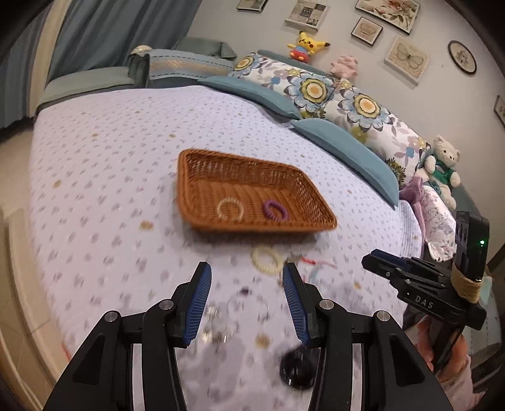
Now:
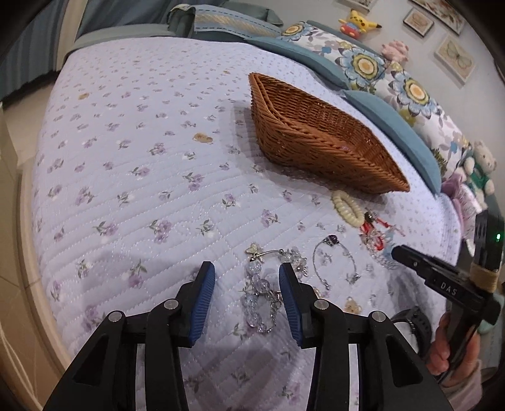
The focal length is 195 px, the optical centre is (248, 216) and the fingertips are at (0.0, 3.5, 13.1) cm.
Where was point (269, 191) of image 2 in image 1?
[194, 262]
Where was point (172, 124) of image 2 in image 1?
[124, 215]
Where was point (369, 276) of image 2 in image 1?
[283, 313]
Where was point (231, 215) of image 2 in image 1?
[162, 289]
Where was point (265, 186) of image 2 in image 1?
[191, 259]
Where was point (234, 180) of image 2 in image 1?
[167, 260]
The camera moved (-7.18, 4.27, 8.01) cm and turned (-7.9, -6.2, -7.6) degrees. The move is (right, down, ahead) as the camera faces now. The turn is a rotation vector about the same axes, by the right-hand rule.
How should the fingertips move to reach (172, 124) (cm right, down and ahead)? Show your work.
Same point in image 1: (124, 215)
Lens distortion: too large to triangulate
Depth by eye ≈ 19.1 cm
Right of the camera ≈ -8.6 cm
Down from the camera ≈ -10.3 cm
Offset = (right, down, depth) − fingertips = (-8.6, -10.3, 19.1) − (0.0, 3.5, 13.1) = (-8.6, -13.8, 6.0) cm
Between the fingers? no
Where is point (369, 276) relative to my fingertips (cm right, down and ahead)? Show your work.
Same point in image 1: (283, 313)
Lens distortion: too large to triangulate
Depth by eye ≈ 17.6 cm
Right of the camera ≈ 13.2 cm
Down from the camera ≈ 6.6 cm
Offset = (right, down, depth) − fingertips = (13.2, 6.6, 17.6) − (0.0, 3.5, 13.1) = (13.2, 3.1, 4.5) cm
Between the fingers? no
